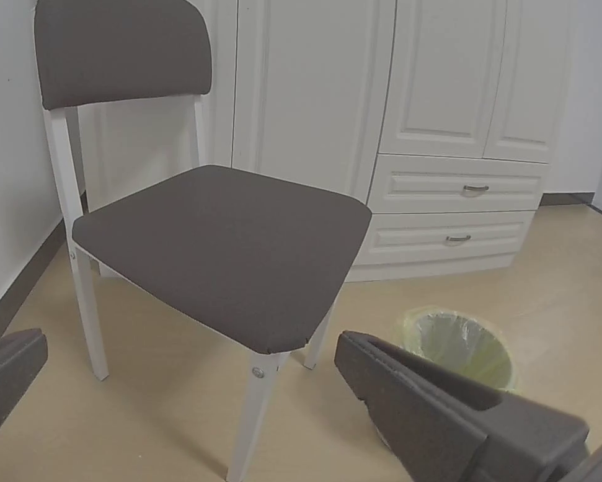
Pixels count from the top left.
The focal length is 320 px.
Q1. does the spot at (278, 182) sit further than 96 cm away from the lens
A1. No

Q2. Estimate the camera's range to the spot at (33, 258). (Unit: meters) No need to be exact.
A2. 0.76 m

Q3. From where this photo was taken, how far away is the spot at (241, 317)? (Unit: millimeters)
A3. 314 mm

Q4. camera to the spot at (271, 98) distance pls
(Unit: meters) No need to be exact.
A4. 0.73 m

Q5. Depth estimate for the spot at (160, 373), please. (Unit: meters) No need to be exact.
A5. 0.69 m

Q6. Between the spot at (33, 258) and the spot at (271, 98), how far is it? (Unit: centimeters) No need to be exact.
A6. 85 cm

